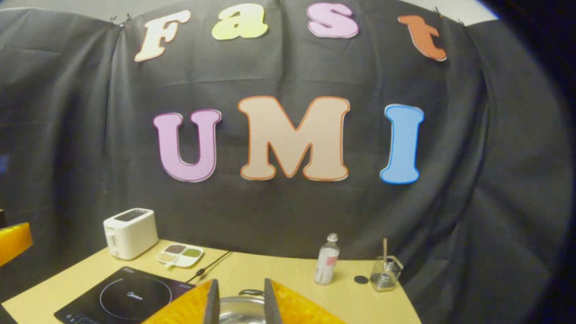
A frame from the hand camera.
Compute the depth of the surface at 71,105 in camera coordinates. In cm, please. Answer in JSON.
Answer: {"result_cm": 61.7}
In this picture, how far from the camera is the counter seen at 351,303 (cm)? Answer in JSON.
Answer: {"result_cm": 51.0}
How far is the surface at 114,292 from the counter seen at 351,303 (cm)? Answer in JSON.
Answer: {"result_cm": 65.9}
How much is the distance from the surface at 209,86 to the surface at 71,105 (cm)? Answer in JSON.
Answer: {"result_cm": 66.8}
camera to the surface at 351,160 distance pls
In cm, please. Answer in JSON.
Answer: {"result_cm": 73.7}
